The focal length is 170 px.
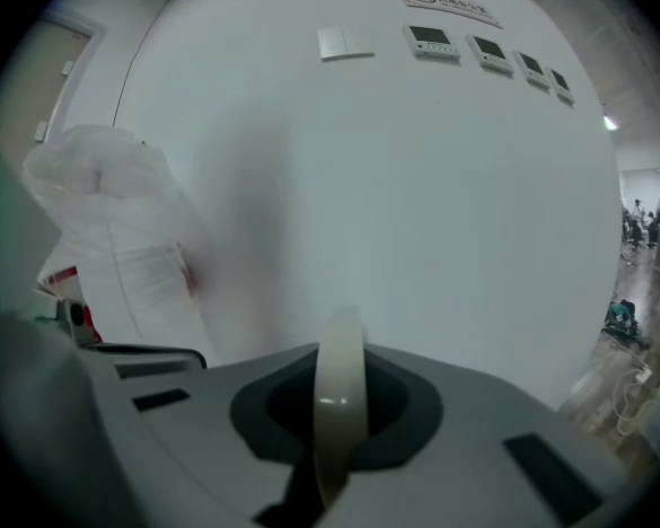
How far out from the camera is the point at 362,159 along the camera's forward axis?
202mm

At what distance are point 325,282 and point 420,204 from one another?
172 mm

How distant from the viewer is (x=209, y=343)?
322 millimetres

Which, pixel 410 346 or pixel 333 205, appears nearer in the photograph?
pixel 333 205

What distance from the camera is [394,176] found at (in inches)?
7.89

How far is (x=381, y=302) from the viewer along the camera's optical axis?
0.241 metres

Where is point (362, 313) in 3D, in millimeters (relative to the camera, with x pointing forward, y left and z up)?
(249, -49, -75)

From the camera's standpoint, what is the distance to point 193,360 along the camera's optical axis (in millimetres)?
102

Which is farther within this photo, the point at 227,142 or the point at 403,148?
the point at 227,142

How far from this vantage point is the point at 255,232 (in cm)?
24.9

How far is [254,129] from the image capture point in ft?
0.694

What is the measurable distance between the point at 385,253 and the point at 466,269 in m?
0.129

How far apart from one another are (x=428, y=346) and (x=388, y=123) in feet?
1.148

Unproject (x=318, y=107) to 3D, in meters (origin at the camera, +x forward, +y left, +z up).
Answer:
(0.192, 0.019, 0.225)

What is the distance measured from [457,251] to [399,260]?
3.46 inches

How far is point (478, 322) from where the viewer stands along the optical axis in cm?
22.2

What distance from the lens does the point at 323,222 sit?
0.229 metres

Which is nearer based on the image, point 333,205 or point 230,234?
point 333,205

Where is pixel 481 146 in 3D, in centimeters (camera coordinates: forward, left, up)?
(16.5, -22.2, 17.4)

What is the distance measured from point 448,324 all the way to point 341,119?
1.153 ft

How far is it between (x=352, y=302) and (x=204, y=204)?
30.1cm
